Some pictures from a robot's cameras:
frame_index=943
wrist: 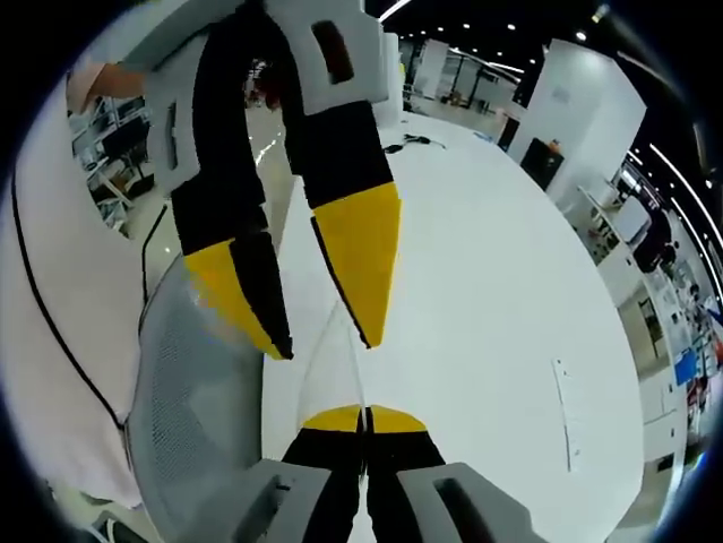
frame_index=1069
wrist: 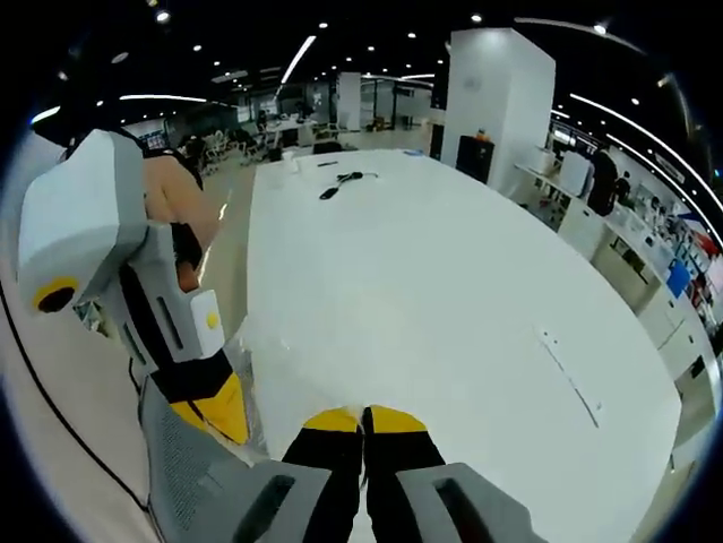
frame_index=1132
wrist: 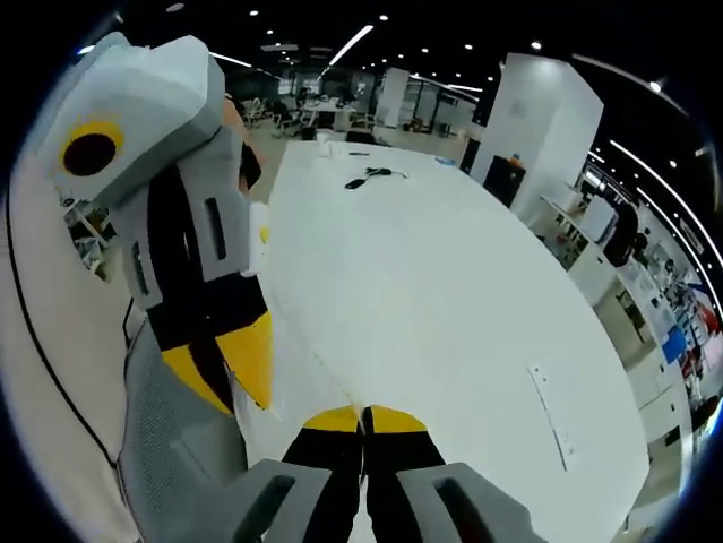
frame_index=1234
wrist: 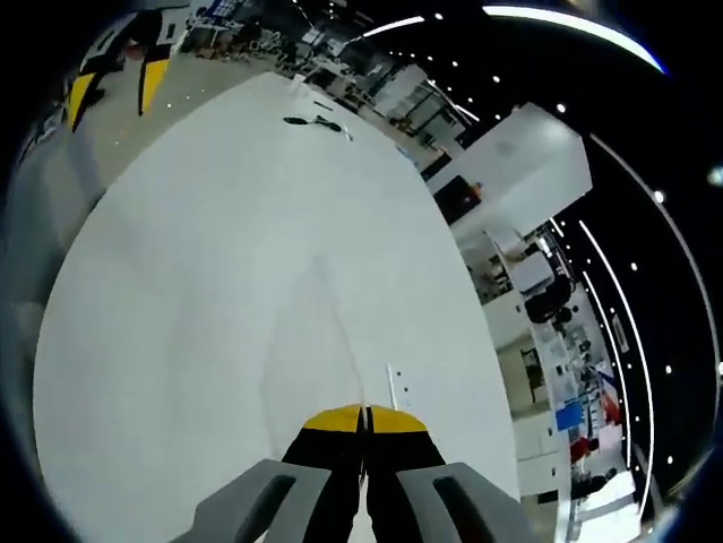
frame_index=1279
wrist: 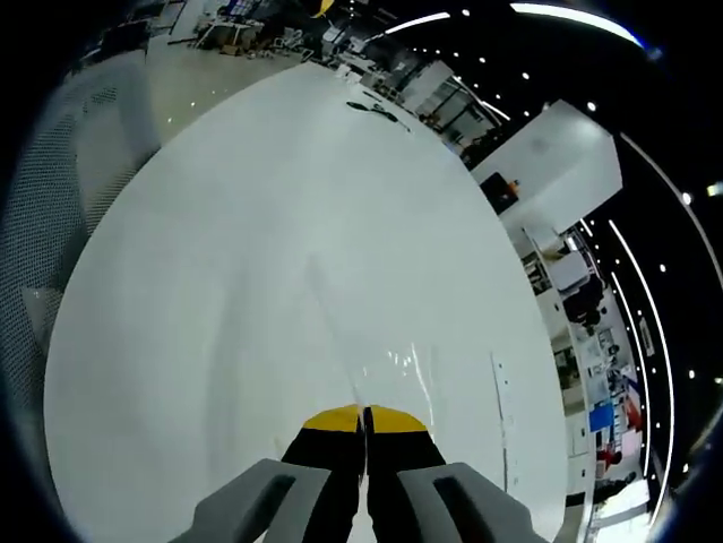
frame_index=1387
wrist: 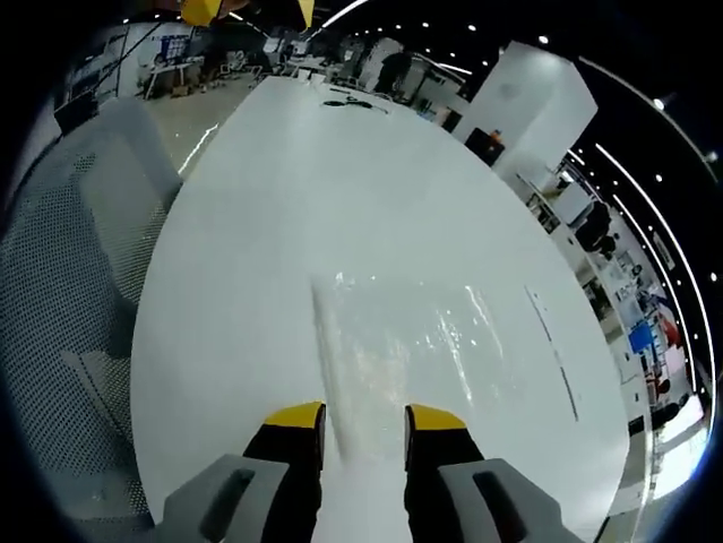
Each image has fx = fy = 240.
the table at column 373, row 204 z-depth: 36 centimetres
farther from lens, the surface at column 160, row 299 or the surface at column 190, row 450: The surface at column 160, row 299
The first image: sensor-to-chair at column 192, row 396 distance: 22 centimetres
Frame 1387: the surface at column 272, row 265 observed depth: 22 centimetres
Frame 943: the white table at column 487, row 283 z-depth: 48 centimetres
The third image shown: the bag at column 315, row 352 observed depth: 39 centimetres
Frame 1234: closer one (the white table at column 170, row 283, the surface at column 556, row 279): The white table at column 170, row 283
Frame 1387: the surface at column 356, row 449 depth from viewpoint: 14 centimetres
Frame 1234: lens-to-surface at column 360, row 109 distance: 453 centimetres
